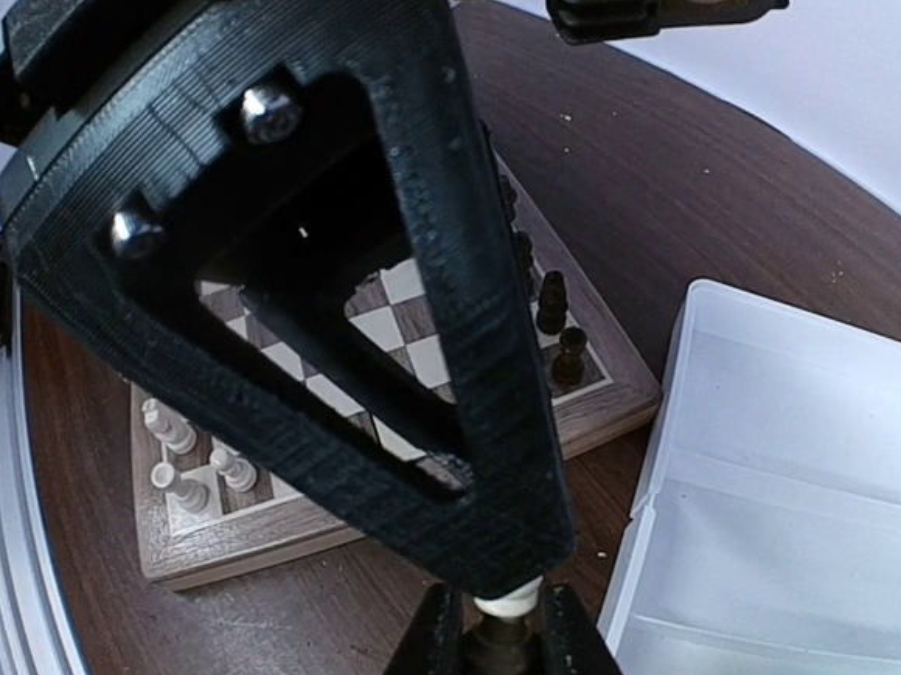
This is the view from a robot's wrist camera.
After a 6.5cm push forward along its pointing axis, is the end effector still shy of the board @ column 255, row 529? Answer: yep
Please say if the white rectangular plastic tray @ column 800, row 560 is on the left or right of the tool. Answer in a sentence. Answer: Pretty sure it's right.
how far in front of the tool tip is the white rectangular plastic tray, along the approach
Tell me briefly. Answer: Looks like 9.3cm.
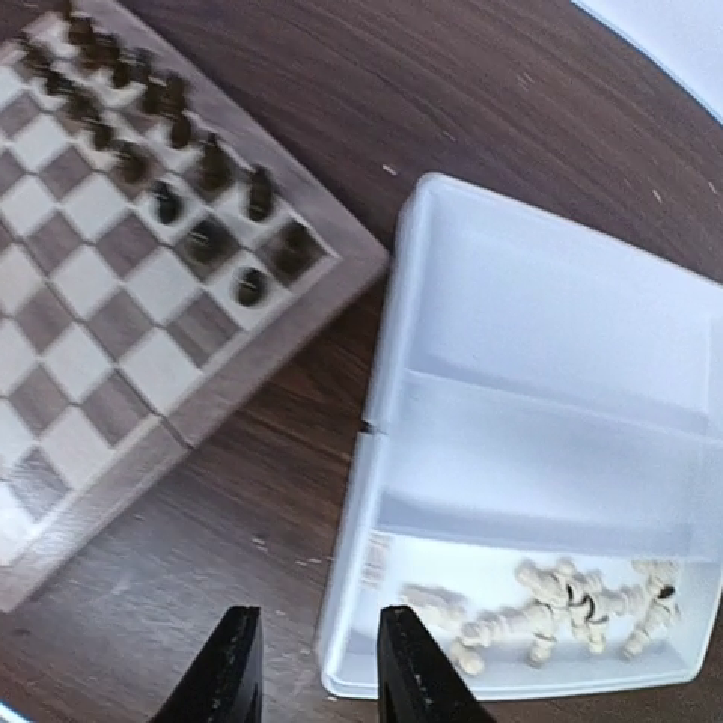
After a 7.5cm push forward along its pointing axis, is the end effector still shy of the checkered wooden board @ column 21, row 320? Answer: yep
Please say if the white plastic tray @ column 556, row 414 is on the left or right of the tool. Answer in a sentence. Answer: Pretty sure it's right.
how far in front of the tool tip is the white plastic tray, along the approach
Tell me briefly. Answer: Looks like 18.6cm.
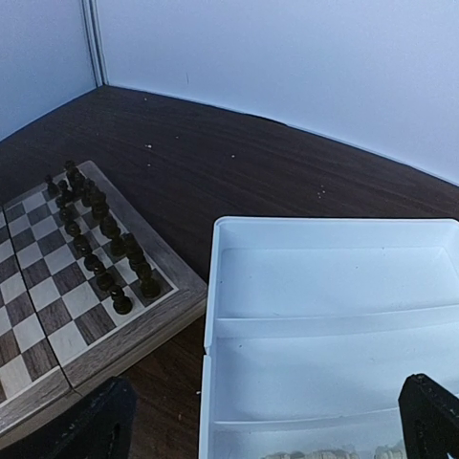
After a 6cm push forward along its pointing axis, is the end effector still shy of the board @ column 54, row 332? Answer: yep
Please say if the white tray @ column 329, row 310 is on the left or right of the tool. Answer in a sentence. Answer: Pretty sure it's right.
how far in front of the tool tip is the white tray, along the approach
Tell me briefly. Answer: Looks like 16.8cm.
